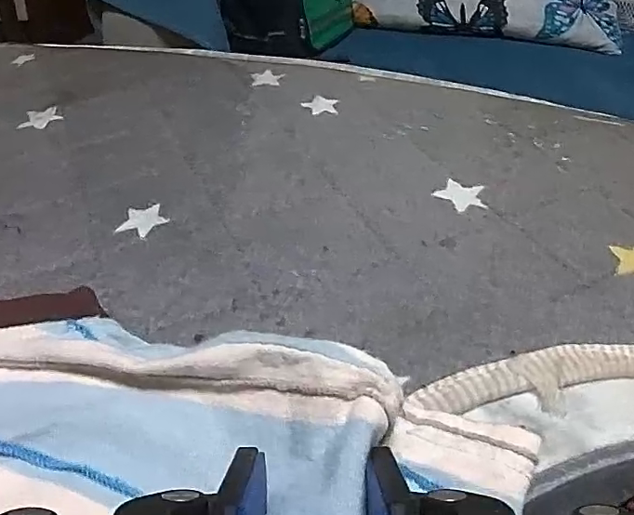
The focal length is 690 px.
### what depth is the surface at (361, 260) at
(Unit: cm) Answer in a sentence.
The surface at (361, 260) sits about 26.9 centimeters away.

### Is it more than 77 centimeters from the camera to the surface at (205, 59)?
nope

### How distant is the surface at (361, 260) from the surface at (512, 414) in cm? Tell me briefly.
~9.0 centimeters

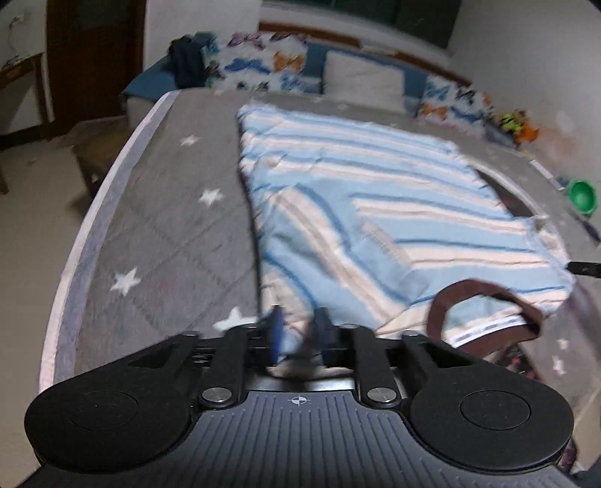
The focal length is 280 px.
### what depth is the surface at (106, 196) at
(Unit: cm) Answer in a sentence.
The surface at (106, 196) sits about 22.5 centimeters away.

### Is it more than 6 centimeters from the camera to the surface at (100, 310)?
yep

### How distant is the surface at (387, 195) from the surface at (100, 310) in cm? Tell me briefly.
~28.9 centimeters

